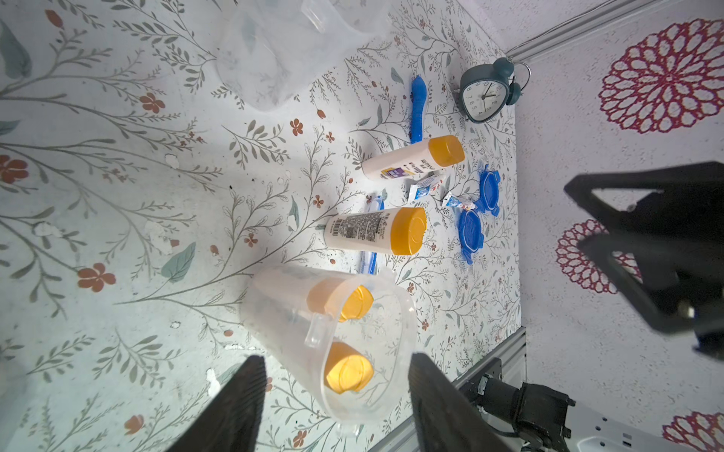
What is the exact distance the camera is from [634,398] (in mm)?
579

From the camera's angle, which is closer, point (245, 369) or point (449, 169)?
point (245, 369)

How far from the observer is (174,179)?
0.20 m

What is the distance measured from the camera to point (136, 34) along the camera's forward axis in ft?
0.61

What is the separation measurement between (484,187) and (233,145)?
0.51m

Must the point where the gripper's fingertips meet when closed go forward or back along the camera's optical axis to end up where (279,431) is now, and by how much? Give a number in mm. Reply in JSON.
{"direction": "back", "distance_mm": 29}

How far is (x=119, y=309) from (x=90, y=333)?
0.02 m

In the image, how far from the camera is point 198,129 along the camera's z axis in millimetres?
212

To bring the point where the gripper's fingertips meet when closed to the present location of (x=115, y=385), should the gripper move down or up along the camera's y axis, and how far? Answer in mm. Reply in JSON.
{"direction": "down", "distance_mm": 56}

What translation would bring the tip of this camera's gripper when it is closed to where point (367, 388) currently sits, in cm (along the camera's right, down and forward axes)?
(1.5, 4.9, 6.7)

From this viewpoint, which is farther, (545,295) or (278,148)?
(545,295)

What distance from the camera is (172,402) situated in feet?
0.65

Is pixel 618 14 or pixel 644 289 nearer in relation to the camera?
pixel 644 289

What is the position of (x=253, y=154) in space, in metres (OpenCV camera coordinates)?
(-0.086, -0.062, 0.240)

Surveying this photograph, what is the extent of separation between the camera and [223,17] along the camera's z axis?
0.23 metres

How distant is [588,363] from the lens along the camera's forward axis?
2.096ft

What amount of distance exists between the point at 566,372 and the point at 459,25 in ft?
2.76

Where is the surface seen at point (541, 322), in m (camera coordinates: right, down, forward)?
(0.559, 0.261, 0.715)

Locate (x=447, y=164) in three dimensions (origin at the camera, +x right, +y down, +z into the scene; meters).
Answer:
(0.107, -0.058, 0.261)

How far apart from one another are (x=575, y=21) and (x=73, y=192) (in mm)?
980

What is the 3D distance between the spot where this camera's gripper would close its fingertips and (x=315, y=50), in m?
0.16

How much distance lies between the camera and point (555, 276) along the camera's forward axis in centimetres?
68.8

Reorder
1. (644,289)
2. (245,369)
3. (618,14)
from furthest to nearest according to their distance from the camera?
(618,14) > (644,289) > (245,369)

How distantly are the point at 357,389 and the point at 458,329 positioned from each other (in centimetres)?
38.1

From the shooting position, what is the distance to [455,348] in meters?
0.46

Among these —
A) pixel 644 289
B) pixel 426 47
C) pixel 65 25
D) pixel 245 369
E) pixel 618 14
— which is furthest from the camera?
pixel 618 14

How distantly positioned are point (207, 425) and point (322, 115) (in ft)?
0.92
